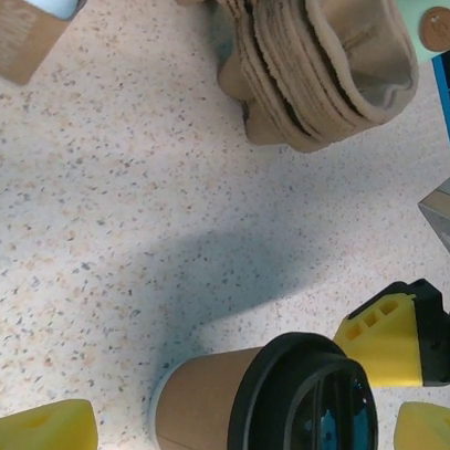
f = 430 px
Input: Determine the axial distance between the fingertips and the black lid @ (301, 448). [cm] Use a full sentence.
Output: The forward distance from the fingertips along the gripper's pointing direction to the black lid @ (301, 448) is 5.2 centimeters.
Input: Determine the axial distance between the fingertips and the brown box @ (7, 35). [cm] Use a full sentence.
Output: The forward distance from the fingertips along the gripper's pointing direction to the brown box @ (7, 35) is 14.1 centimeters.
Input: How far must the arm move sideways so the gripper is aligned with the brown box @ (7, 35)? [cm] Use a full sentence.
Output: The lateral shift required before the jaws line up with the brown box @ (7, 35) is 10.5 centimeters to the left.
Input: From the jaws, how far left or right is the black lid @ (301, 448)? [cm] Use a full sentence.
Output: To line the gripper up with the black lid @ (301, 448), it needs to move 2.3 centimeters to the right.
